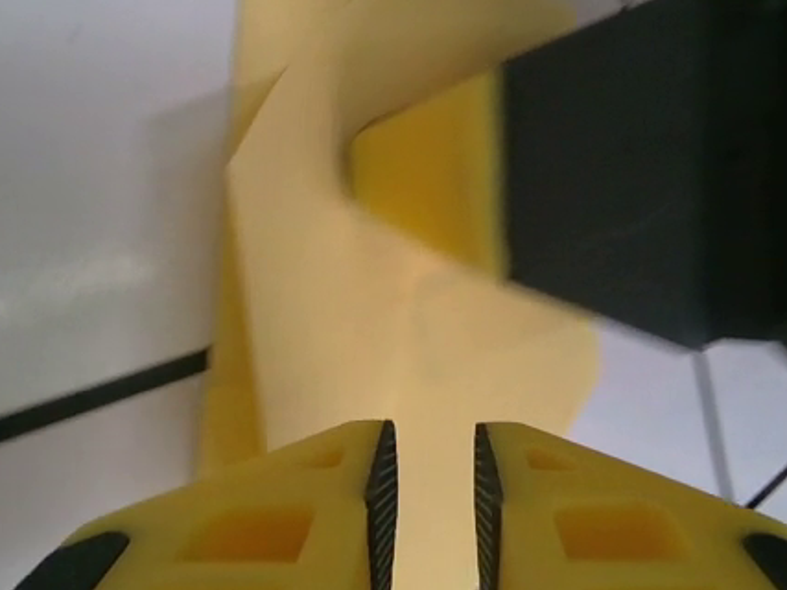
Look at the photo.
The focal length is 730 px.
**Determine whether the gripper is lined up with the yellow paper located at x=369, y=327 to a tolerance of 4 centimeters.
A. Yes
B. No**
A.

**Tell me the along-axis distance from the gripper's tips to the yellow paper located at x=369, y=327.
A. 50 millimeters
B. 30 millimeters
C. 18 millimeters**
A.

